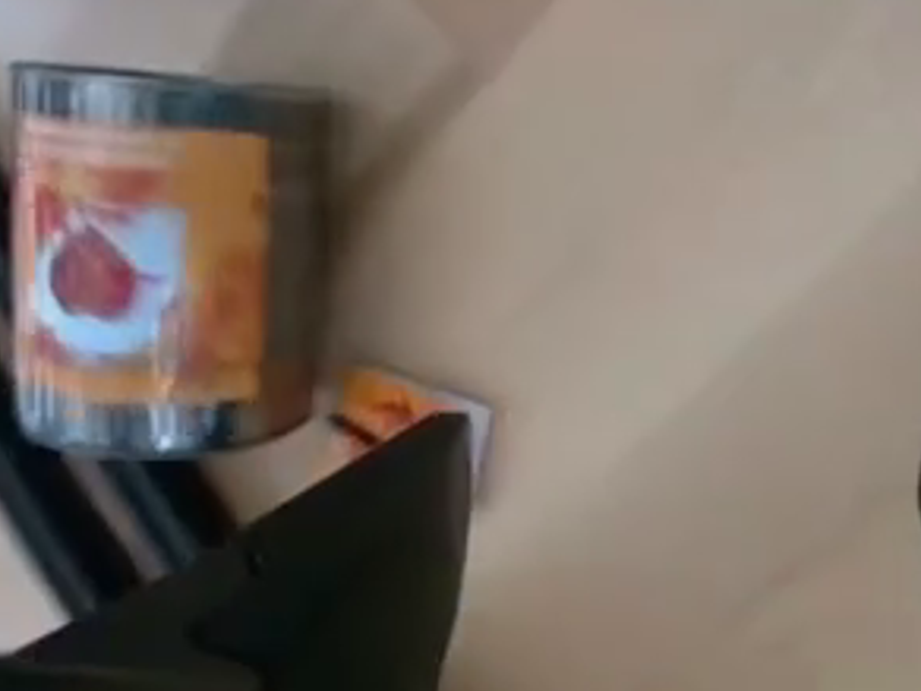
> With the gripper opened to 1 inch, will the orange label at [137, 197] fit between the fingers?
no
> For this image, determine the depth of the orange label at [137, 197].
Looks like 24.2 centimetres.
